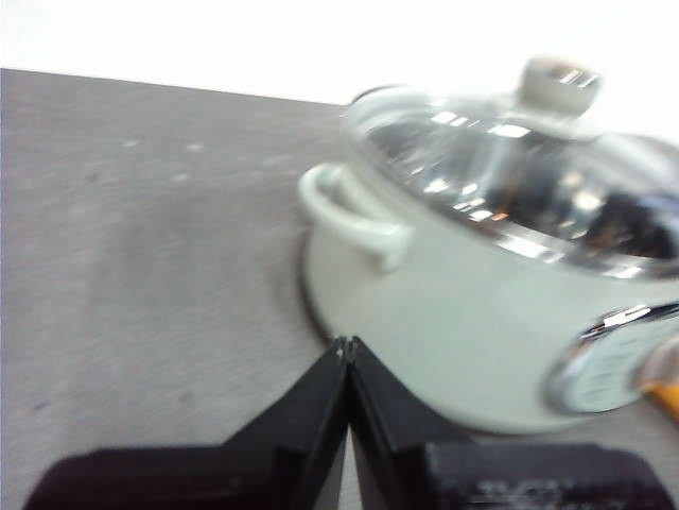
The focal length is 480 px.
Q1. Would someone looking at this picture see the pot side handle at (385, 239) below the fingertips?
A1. no

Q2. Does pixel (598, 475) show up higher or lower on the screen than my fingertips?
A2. lower

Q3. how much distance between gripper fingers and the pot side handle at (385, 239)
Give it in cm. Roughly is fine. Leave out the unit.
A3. 11

